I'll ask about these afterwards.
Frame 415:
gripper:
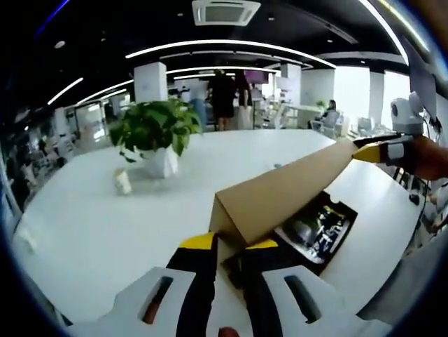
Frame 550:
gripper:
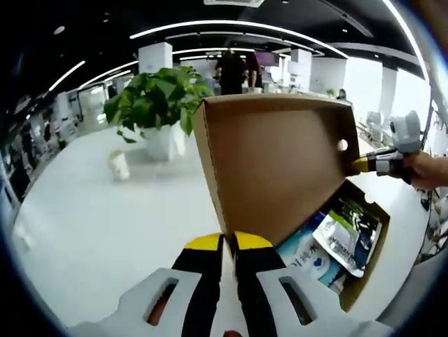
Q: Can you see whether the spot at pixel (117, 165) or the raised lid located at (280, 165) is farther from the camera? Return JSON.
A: {"result": "spot at pixel (117, 165)"}
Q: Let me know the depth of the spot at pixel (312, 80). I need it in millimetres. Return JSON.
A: {"result_mm": 4508}
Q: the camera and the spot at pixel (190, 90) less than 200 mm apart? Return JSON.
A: {"result": false}
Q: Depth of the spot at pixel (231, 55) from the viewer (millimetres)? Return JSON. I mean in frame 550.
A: {"result_mm": 2079}
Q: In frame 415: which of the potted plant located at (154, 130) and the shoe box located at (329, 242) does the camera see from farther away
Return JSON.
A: {"result": "potted plant"}
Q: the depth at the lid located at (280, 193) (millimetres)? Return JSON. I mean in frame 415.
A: {"result_mm": 106}
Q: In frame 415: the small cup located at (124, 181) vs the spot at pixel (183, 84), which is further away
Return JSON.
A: {"result": "spot at pixel (183, 84)"}
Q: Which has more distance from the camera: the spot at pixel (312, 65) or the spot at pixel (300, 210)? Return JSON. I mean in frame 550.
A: {"result": "spot at pixel (312, 65)"}
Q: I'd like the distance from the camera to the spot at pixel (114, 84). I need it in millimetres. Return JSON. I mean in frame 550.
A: {"result_mm": 3782}
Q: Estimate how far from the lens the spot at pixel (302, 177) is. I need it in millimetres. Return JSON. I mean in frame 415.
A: {"result_mm": 121}
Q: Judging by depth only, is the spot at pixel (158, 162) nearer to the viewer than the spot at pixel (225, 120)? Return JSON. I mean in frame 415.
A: {"result": true}
